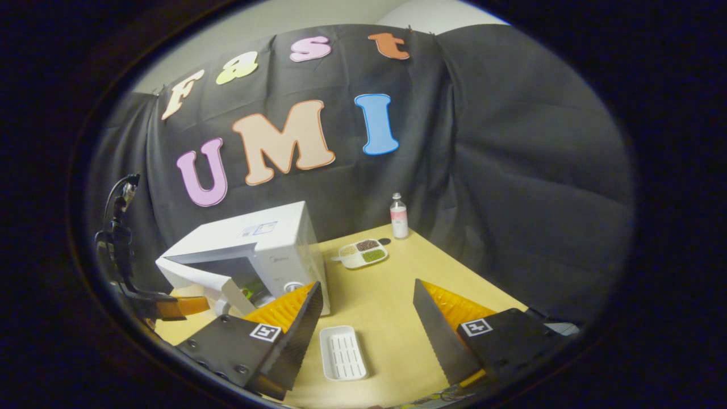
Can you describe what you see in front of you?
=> I see a tabletop holding a white microwave with its door open, a slotted white tray, a divided dish and a bottle, with colourful letters on a black curtain behind.
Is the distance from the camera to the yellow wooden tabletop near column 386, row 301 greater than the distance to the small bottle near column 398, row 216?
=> no
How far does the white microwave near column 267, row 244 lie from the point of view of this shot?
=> 10.8 inches
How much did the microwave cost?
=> Can't tell from the photo.
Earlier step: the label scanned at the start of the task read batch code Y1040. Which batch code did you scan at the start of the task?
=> The batch code I scanned was Y1040.
